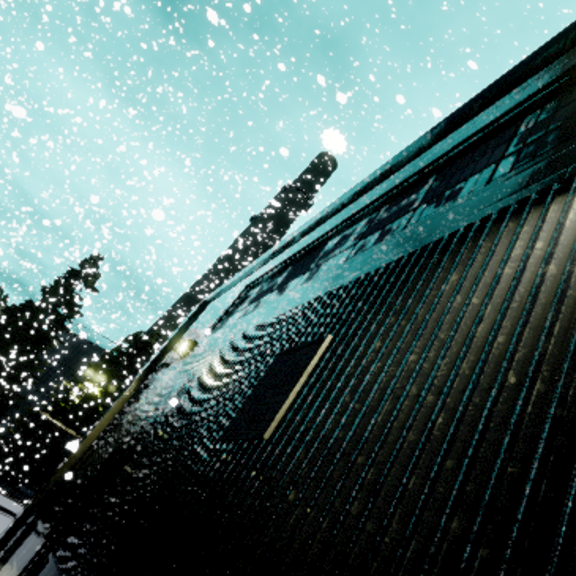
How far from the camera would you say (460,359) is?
2.42m

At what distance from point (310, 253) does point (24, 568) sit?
6.29 meters

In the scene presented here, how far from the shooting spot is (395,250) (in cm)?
452

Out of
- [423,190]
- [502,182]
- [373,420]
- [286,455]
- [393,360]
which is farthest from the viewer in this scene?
[423,190]

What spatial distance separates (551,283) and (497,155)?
276 centimetres

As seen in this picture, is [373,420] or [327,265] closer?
[373,420]

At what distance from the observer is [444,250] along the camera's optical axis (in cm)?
358

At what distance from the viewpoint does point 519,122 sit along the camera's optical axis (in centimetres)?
473

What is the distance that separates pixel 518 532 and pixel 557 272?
128cm

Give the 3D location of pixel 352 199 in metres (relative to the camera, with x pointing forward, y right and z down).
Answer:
(7.98, 1.07, -1.40)

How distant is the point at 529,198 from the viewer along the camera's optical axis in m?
3.04

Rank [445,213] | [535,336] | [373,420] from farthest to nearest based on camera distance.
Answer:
[445,213] → [373,420] → [535,336]

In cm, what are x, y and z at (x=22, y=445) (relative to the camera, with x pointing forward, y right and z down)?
(3873, -1805, 1107)

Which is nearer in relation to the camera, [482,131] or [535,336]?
[535,336]

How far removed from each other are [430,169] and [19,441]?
36200 mm

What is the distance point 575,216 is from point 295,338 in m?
3.11

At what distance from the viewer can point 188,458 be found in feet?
16.8

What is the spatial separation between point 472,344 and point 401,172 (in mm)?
4721

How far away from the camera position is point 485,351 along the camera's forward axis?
7.51 ft

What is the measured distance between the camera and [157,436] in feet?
23.3

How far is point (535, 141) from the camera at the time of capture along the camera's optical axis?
13.3 ft

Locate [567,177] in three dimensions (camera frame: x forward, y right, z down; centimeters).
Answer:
(282, 169, -67)

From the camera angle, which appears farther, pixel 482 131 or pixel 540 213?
pixel 482 131
